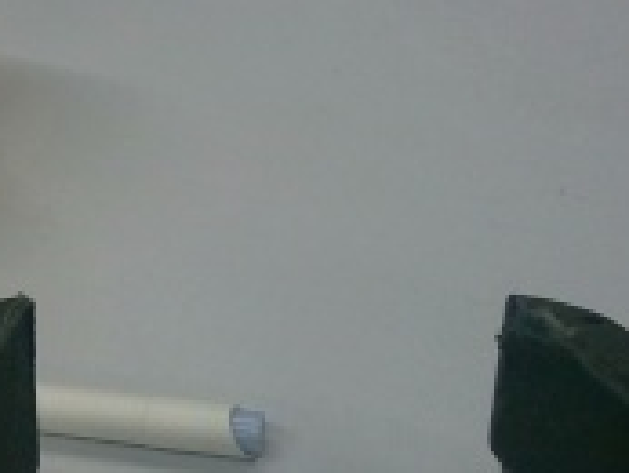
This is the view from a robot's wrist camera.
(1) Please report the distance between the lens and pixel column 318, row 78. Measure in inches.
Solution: 12.1 inches
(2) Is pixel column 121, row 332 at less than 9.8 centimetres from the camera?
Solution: No
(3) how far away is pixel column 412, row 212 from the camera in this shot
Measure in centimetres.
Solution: 25.2 centimetres
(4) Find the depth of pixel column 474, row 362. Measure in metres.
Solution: 0.211 metres
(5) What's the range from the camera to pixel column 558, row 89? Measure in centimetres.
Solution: 29.8 centimetres
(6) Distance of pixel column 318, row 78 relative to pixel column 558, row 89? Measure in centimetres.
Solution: 8.4 centimetres
